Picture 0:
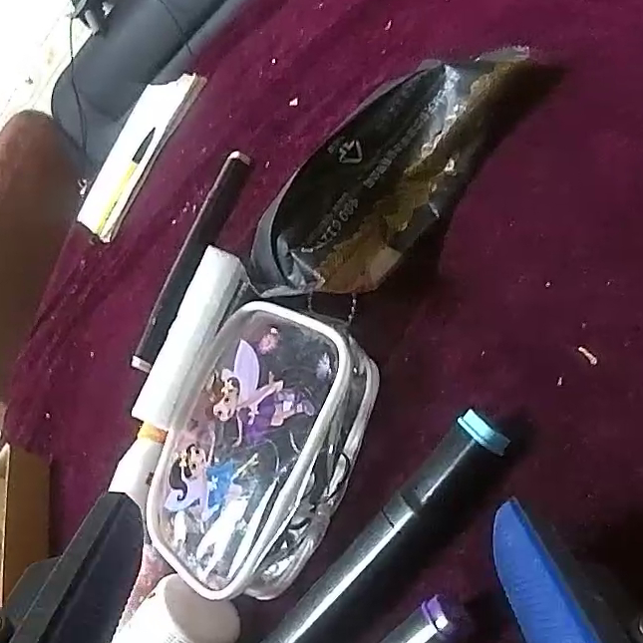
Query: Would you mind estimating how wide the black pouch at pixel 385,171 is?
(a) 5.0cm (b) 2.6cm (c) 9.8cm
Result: (a) 5.0cm
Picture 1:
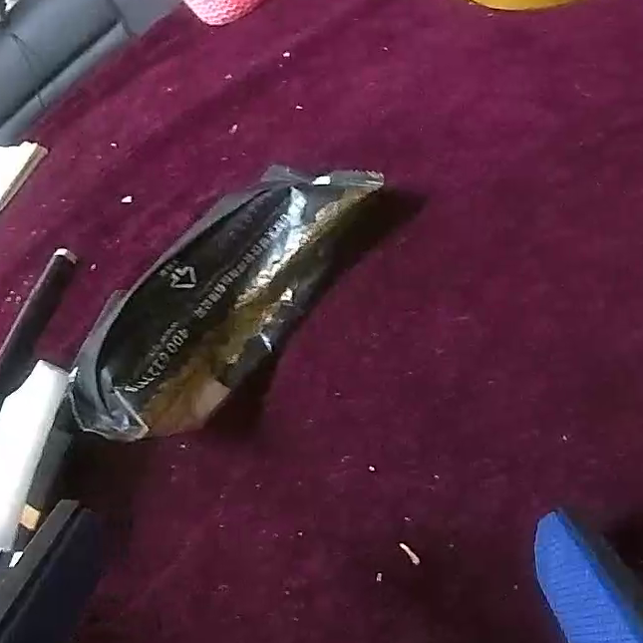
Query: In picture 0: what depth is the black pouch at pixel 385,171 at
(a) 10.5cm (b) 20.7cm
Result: (b) 20.7cm
